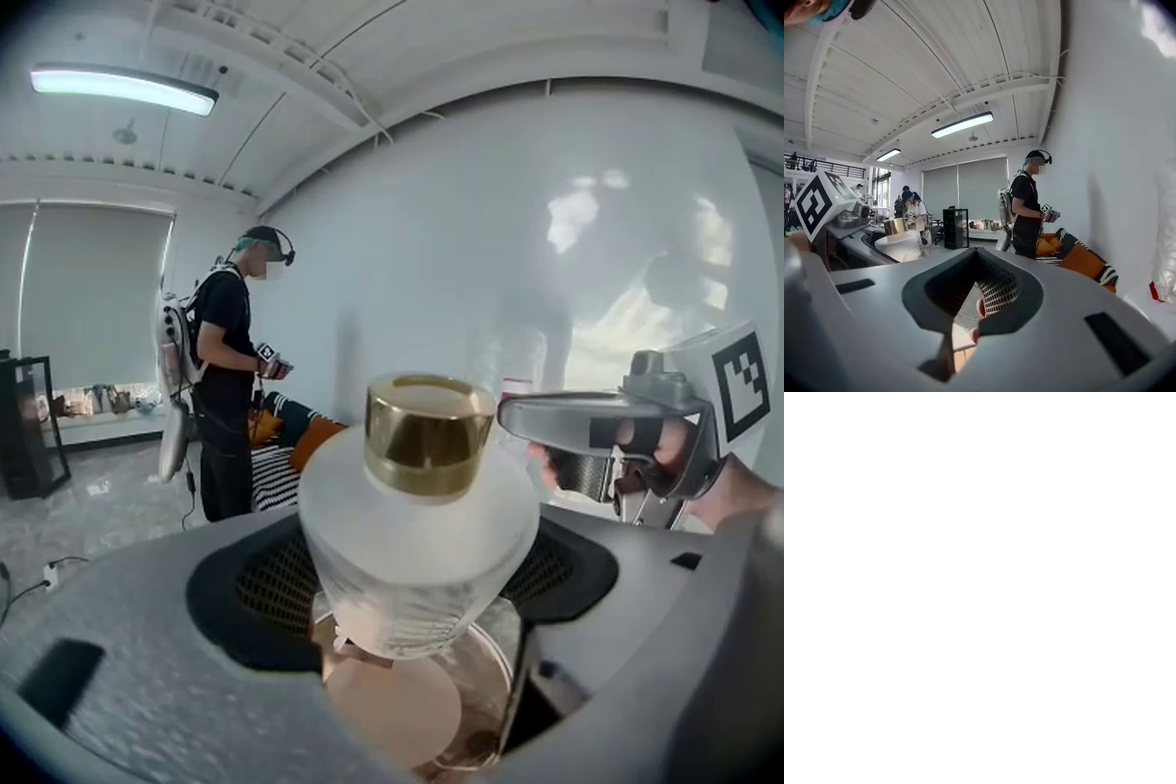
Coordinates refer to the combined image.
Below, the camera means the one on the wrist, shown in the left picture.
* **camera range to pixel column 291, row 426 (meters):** 1.869
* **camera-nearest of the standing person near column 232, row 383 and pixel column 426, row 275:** standing person near column 232, row 383
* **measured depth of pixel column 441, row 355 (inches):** 42.7
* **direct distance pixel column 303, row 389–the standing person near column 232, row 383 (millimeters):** 985
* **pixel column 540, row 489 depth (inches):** 32.4
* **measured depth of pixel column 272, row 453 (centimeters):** 158.7
